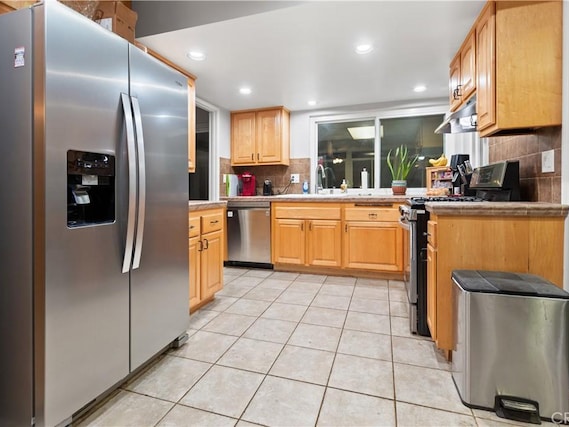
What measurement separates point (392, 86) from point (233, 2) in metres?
1.98

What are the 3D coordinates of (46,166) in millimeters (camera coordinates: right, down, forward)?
(-837, -165, 1089)

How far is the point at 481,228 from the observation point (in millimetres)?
1577

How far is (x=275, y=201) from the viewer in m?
3.64

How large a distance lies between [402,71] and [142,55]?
2.42 meters

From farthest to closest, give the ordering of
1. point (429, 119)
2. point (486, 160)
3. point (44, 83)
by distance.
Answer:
point (429, 119) > point (486, 160) > point (44, 83)

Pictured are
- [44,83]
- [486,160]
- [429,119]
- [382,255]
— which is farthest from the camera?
[429,119]

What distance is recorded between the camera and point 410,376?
156 cm

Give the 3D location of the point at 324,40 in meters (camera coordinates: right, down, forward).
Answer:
(0.31, -1.35, 2.39)

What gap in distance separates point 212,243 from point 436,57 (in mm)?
2502

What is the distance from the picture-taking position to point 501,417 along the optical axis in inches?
50.3

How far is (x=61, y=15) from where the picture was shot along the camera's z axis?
1121 millimetres

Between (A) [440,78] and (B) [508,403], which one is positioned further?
(A) [440,78]

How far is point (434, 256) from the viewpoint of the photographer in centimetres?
169

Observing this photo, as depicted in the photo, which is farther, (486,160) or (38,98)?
(486,160)

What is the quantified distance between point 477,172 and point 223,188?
298 centimetres

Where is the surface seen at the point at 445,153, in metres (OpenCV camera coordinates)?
(1.96, -0.73, 3.71)

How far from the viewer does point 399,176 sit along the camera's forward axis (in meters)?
3.78

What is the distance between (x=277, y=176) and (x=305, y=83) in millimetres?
1473

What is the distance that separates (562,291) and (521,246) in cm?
33

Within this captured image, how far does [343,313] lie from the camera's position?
7.84 ft

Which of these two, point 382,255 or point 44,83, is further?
point 382,255

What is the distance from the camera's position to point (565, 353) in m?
1.22
